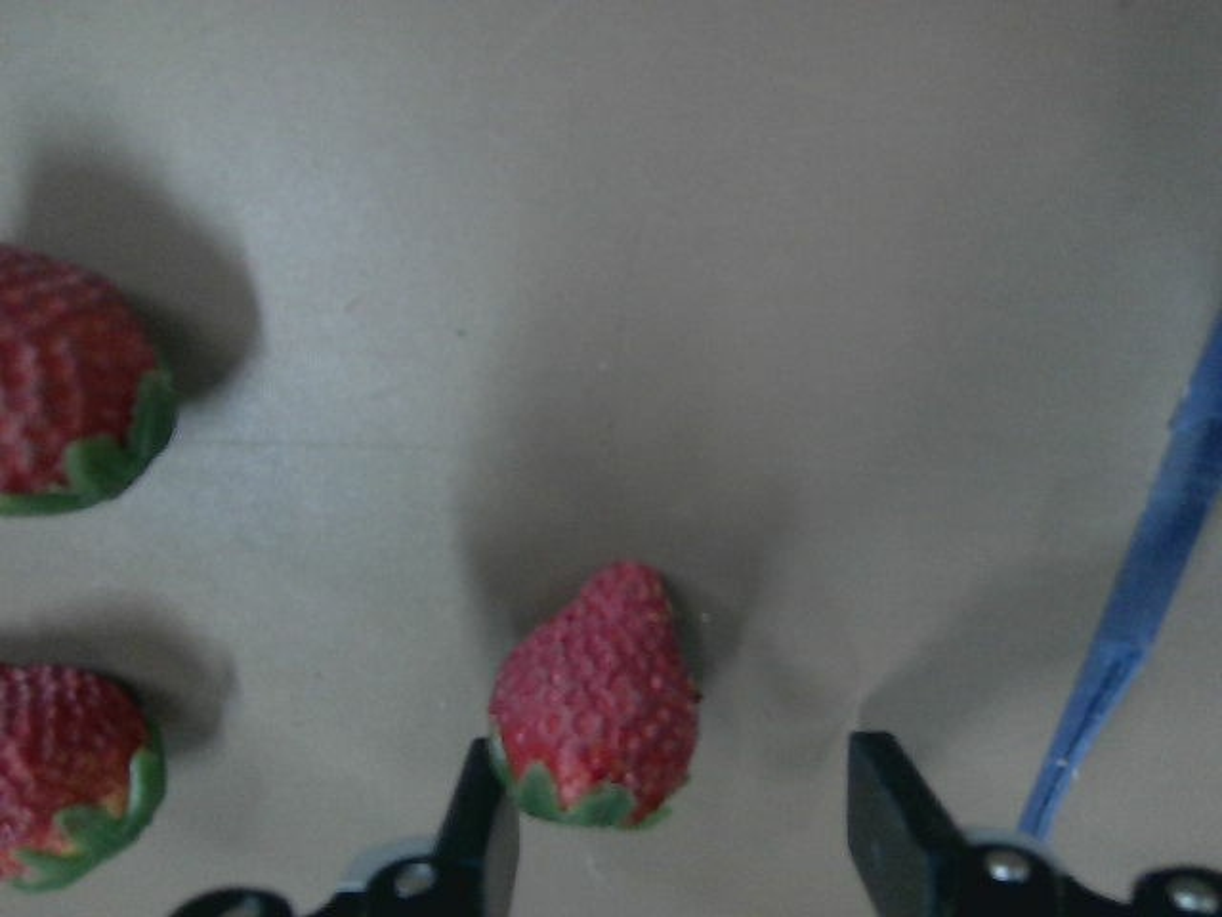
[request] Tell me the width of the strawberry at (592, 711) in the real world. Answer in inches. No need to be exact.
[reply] 1 inch
